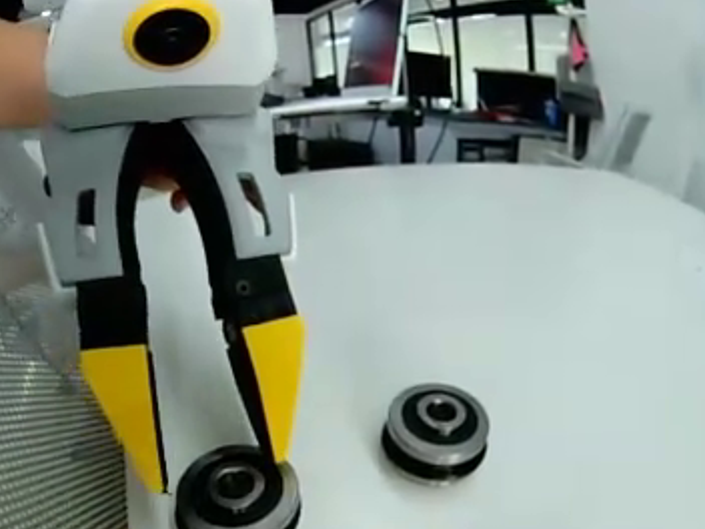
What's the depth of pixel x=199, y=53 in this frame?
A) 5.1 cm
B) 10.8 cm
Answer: B) 10.8 cm
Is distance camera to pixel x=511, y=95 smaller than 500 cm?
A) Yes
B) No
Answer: A) Yes
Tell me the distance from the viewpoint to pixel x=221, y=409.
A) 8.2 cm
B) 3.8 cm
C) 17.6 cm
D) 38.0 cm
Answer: C) 17.6 cm
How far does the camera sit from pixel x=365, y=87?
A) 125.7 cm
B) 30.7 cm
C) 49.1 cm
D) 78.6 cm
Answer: D) 78.6 cm
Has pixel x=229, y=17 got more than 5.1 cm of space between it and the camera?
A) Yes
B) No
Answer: A) Yes
